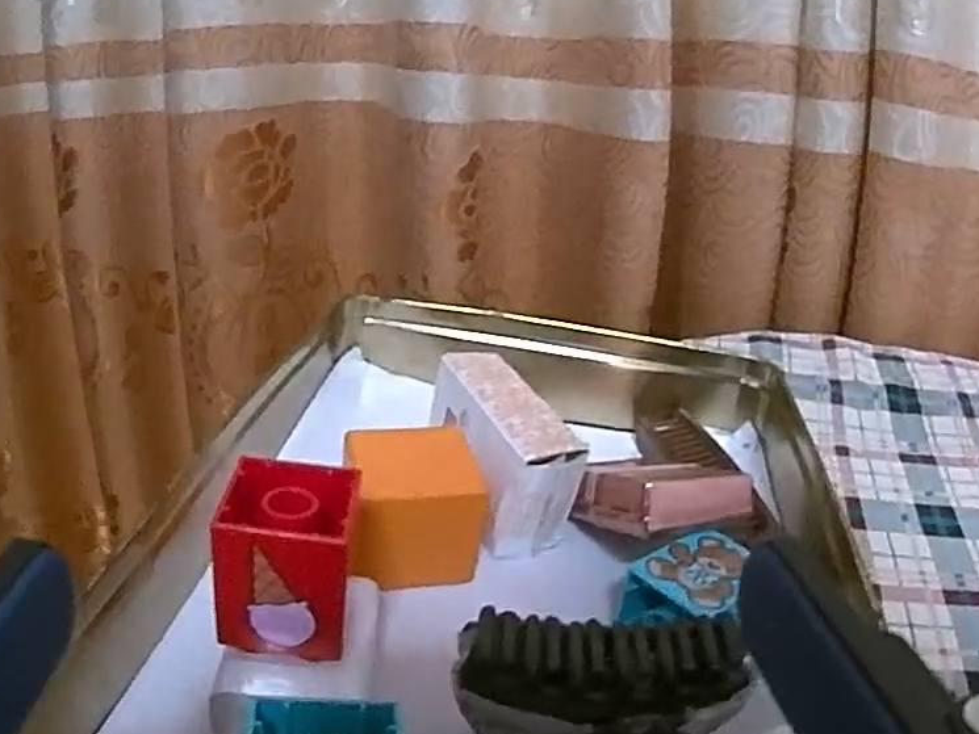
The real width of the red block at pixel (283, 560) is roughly 3.2 centimeters.
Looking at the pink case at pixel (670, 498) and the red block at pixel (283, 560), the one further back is the pink case.
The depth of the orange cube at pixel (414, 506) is 23.7 centimeters.
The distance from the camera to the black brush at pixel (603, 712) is 16.4 centimeters.
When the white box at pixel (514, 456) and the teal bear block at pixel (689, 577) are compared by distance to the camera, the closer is the teal bear block.
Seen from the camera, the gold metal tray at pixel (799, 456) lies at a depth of 26.6 centimeters.
